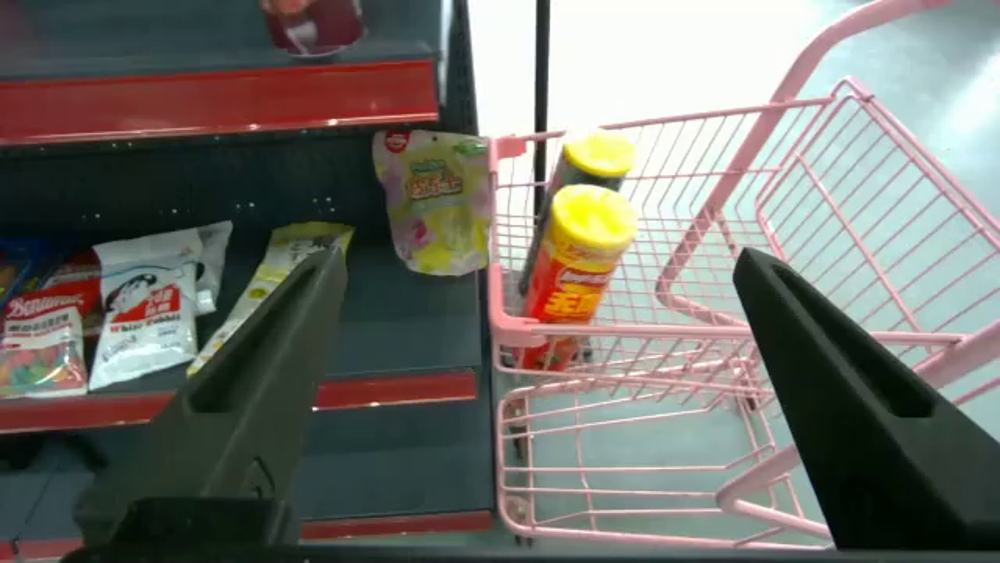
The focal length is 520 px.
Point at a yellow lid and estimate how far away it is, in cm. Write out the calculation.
Pixel: (596, 218)
Edge pixels: (551, 206), (636, 227)
Size in pixels = √((636 - 551)² + (227 - 206)²) = 88 px
True size ≈ 6.8 cm
Distance from the camera = focal length × true size / size in pixels = 520 × 6.8 / 88 = 40.2 cm
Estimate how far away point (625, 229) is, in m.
0.399
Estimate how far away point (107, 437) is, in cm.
104.8
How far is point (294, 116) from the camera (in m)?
0.367
